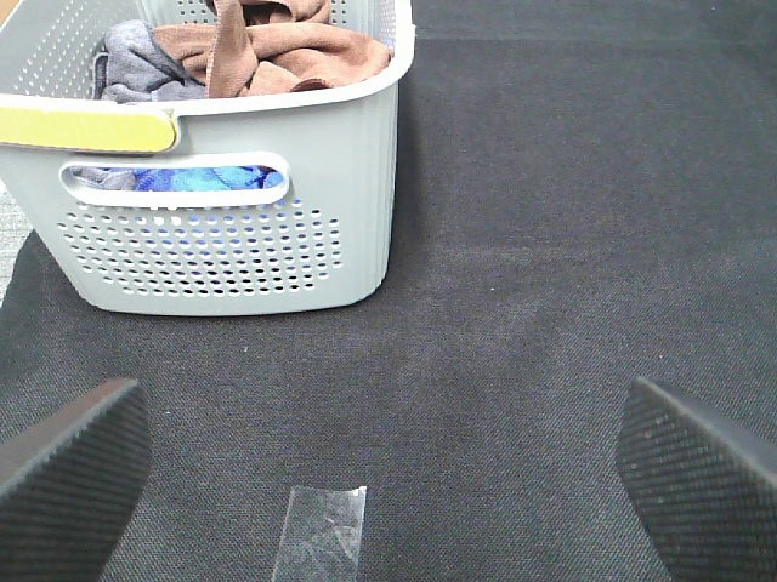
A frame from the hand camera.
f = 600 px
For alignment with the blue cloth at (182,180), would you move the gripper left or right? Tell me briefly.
Confirmed: left.

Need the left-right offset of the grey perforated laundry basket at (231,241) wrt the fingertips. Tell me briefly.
For the grey perforated laundry basket at (231,241): 9.2 cm left.

